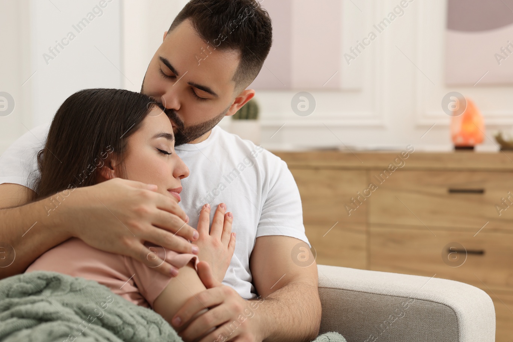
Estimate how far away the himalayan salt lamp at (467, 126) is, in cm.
242.8
